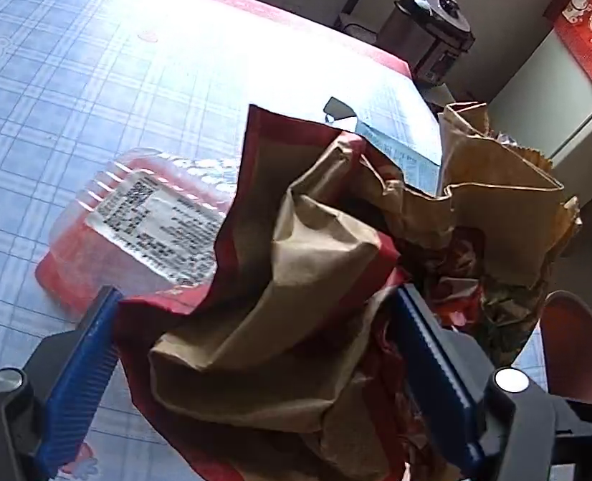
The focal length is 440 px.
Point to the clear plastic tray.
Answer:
(145, 230)

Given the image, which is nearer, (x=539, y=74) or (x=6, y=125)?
(x=6, y=125)

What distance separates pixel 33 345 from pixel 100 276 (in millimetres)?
68

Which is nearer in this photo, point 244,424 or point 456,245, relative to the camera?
point 244,424

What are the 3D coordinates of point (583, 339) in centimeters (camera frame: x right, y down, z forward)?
(48.0, 18.0, 61.1)

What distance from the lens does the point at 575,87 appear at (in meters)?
1.353

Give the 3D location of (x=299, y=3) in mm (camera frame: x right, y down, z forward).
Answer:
(23, -834, 1408)

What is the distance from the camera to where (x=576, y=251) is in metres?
2.108

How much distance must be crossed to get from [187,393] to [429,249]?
0.260 ft

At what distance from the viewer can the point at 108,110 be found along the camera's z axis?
1.171 feet

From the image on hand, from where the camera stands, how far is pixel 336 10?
1.451m

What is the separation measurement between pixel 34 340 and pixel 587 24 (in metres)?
1.853

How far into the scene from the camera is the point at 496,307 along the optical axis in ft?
0.451

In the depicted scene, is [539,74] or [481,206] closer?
[481,206]

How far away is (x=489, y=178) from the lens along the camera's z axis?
15.3 cm

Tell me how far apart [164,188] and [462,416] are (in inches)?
8.85

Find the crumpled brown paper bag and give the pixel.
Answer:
(316, 325)

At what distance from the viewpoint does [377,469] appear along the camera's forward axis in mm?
101

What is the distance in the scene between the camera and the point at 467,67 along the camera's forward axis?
1.745 metres
